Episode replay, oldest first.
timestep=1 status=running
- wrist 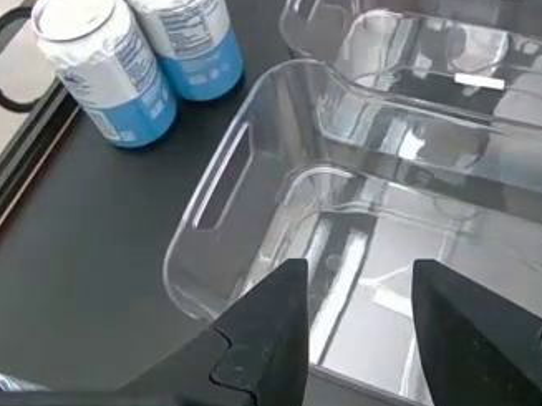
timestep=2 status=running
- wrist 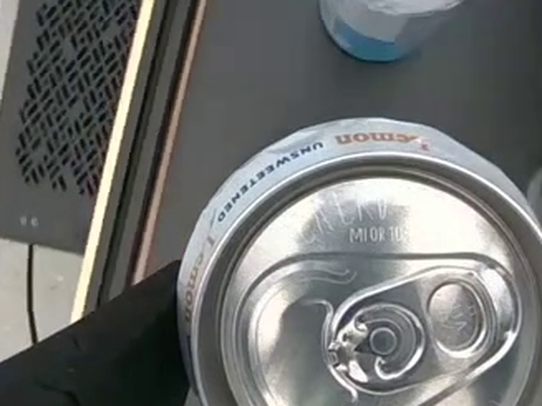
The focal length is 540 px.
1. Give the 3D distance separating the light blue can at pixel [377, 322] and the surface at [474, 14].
About 26.7 centimetres, straight-line.
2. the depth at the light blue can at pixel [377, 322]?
7.9 centimetres.
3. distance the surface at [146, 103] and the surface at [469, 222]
I'd say 24.5 centimetres.
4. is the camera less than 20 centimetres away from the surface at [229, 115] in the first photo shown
no
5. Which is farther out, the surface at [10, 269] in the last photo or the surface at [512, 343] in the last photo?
The surface at [10, 269] in the last photo.
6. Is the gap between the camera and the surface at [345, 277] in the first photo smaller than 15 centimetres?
no
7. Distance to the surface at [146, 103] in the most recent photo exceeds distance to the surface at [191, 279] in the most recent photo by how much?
Looks like 21.1 centimetres.
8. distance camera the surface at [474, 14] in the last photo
I'd say 29.2 centimetres.
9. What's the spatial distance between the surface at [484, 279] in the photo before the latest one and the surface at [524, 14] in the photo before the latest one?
25.3 centimetres
